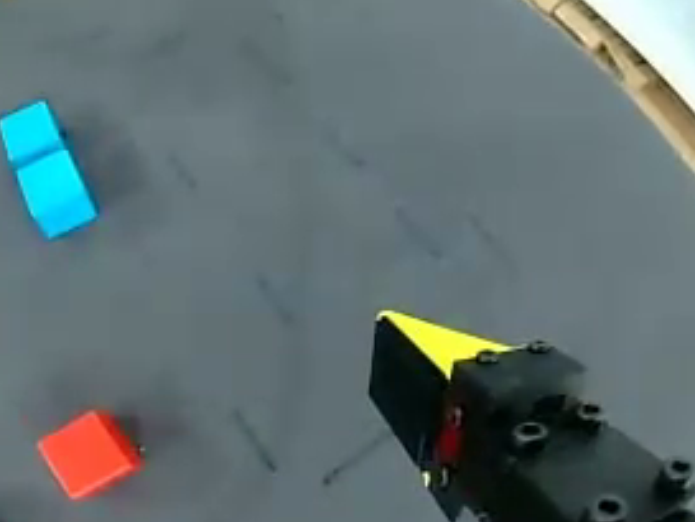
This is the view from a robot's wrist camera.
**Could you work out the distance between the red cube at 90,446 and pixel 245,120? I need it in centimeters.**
My estimate is 19.8 centimeters.

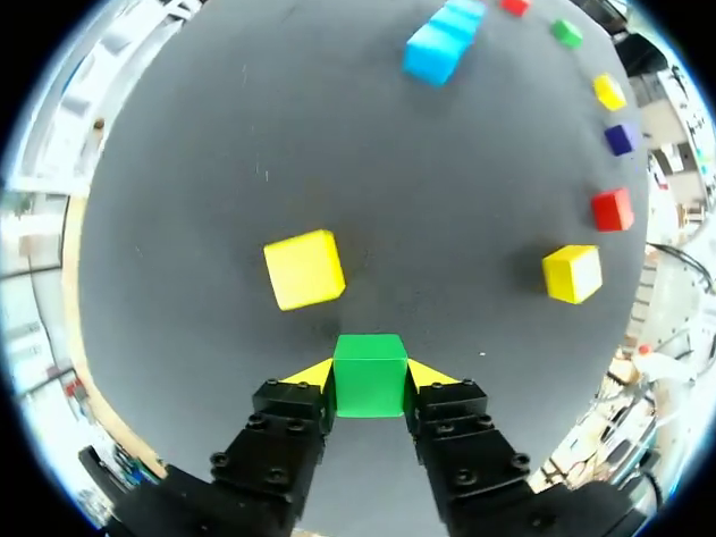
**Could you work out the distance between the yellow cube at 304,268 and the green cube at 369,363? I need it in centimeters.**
My estimate is 5.1 centimeters.

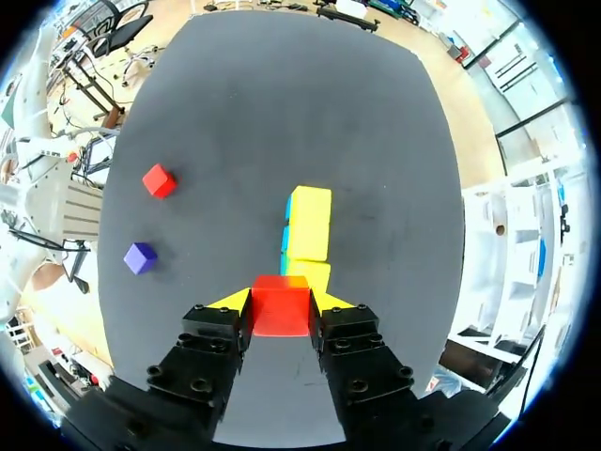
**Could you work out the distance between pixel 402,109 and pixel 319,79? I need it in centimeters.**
My estimate is 17.1 centimeters.

